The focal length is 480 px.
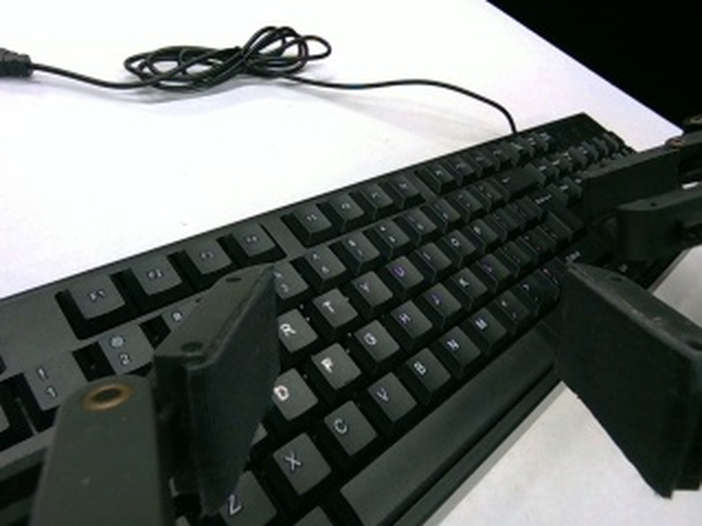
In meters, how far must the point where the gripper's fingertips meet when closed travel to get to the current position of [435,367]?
0.068

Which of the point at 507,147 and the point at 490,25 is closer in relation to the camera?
the point at 507,147

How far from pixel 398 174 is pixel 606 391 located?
0.594ft

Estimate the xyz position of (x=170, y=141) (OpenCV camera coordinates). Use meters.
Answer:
(-0.091, -0.062, 0.247)

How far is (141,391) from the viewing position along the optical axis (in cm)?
6.7

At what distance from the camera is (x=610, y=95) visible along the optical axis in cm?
47.9

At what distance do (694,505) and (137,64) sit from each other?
0.348 metres

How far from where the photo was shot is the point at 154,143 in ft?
0.798

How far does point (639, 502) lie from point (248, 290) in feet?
0.601

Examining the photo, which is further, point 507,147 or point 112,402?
point 507,147

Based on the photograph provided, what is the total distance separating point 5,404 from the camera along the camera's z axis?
0.131 m

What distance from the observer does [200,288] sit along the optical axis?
171 millimetres

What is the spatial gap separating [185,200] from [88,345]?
0.092m

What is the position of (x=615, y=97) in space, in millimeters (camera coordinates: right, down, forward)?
(277, -174, 479)

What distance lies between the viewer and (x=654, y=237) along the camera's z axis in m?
0.172

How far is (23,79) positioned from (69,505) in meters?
0.269

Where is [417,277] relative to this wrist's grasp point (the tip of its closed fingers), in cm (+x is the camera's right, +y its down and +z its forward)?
(1.1, -0.2, 8.5)

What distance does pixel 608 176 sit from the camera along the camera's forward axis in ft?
0.661

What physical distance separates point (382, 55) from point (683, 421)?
0.372m

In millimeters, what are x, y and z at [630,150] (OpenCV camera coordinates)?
(217, -88, 354)

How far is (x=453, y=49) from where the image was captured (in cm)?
43.5

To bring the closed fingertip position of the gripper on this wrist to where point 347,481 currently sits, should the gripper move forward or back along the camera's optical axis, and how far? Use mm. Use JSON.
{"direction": "forward", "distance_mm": 28}

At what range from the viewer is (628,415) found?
0.249ft

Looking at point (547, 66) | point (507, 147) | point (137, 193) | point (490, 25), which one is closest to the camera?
point (137, 193)

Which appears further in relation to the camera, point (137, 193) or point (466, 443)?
point (137, 193)

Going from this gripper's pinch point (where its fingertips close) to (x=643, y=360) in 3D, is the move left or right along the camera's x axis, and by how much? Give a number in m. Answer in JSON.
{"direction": "right", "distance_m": 0.029}

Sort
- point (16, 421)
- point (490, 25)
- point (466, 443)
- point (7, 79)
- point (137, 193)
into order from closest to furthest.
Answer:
point (16, 421) < point (466, 443) < point (137, 193) < point (7, 79) < point (490, 25)
